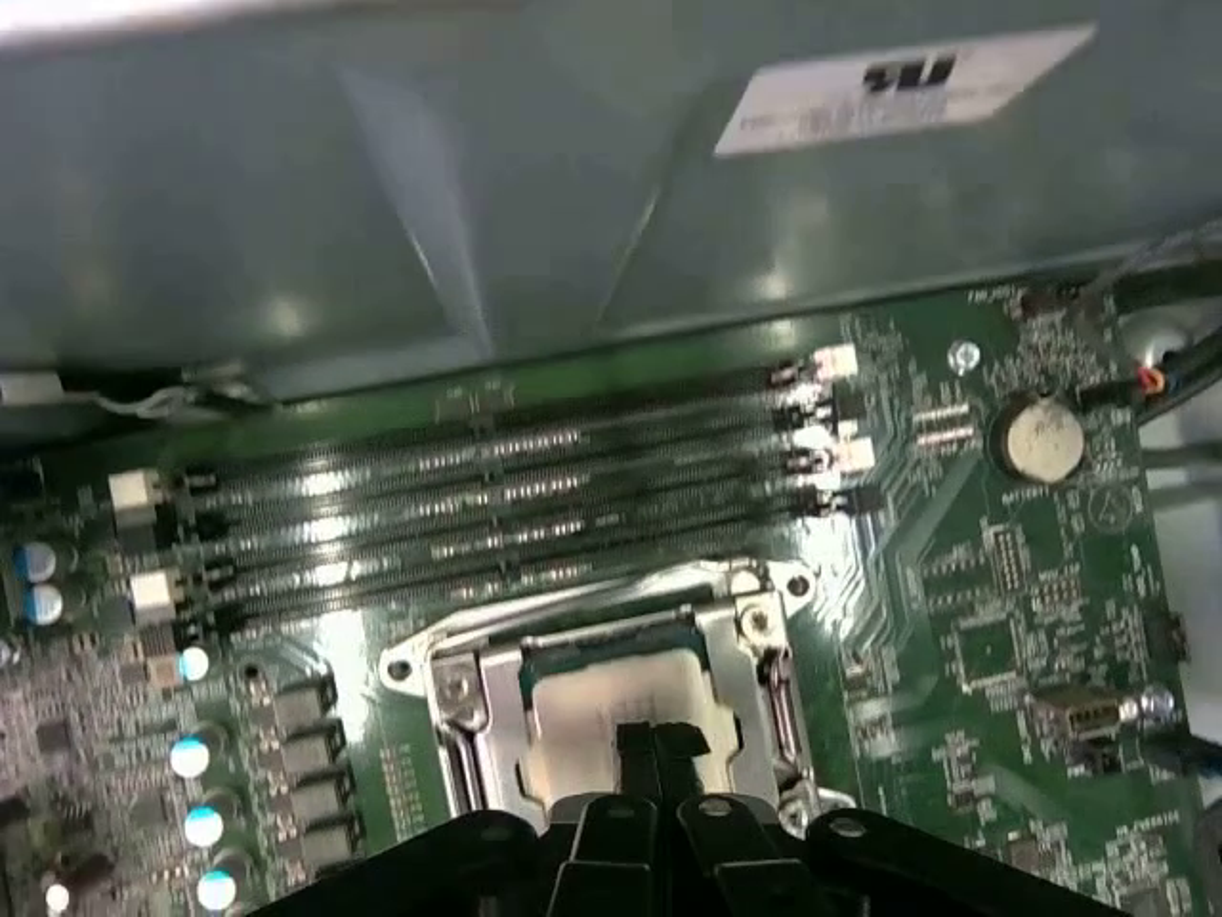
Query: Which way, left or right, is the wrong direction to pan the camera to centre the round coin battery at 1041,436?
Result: left
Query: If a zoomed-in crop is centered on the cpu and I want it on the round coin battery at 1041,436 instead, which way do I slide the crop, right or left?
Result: right
